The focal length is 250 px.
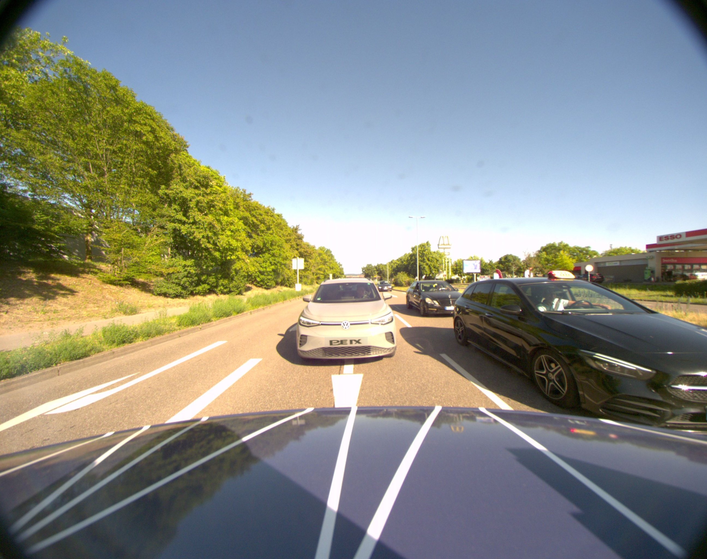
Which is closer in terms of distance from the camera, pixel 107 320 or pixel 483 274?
pixel 107 320

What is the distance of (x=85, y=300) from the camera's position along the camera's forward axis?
35.2ft

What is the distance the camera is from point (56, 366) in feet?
15.3

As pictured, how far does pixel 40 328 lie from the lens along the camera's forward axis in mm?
7779

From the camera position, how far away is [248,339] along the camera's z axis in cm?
759

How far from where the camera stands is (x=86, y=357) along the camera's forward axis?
5060 millimetres

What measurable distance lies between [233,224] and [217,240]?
1945mm

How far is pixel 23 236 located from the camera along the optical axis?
9.80 m

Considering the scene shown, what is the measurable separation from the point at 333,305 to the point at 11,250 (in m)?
15.6

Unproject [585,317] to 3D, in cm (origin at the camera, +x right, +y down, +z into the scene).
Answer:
(393, 60, 423)

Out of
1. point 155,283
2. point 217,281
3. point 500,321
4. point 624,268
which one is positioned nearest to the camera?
point 500,321

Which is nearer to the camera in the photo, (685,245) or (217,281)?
(217,281)

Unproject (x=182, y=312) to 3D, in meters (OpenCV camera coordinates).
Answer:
(-8.58, 1.51, 12.35)

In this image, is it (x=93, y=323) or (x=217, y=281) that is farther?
(x=217, y=281)

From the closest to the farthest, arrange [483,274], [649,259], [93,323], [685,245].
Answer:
[93,323] → [685,245] → [649,259] → [483,274]

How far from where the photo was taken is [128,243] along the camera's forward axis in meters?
14.1

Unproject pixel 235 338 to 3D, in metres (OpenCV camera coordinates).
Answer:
(-3.76, 1.76, 7.80)

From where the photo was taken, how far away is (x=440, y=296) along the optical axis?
10.3m

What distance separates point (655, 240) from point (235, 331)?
1744 inches

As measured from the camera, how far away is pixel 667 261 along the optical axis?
34.6 m

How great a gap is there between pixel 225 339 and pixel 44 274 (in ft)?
34.8

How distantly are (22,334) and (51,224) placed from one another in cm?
581

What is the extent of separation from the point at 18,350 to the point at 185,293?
1022 centimetres
